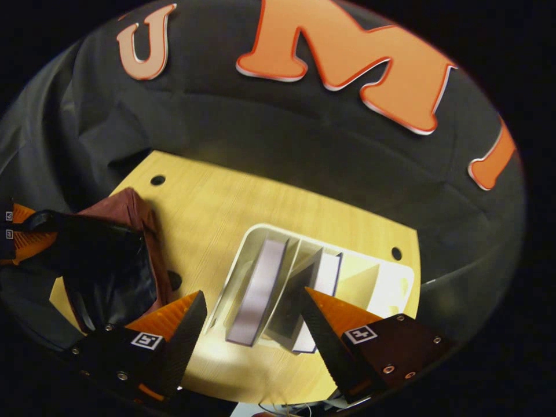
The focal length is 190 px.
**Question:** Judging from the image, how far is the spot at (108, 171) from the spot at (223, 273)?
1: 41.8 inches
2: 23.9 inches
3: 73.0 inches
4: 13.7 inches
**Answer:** 2

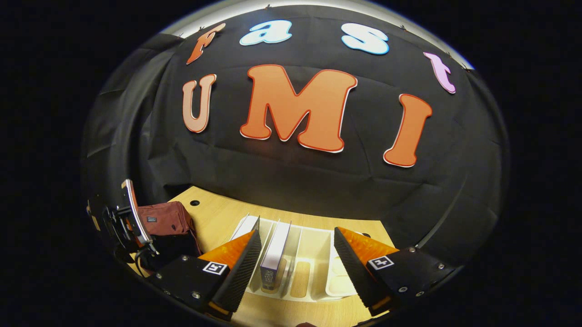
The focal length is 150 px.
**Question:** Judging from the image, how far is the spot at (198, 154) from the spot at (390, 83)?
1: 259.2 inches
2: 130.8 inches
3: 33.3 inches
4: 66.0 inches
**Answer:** 3

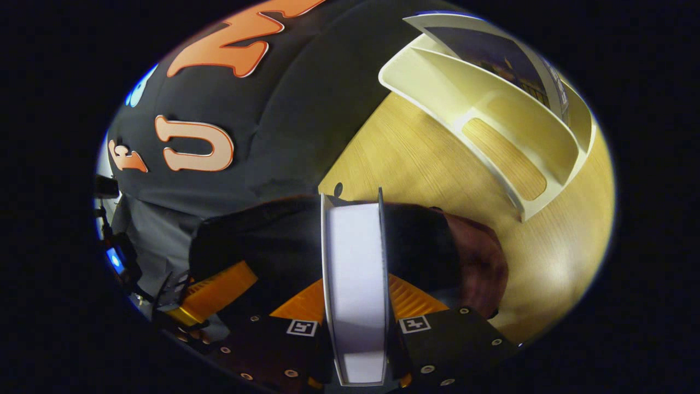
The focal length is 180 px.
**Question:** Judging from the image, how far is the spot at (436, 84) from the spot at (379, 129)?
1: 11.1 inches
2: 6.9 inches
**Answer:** 1

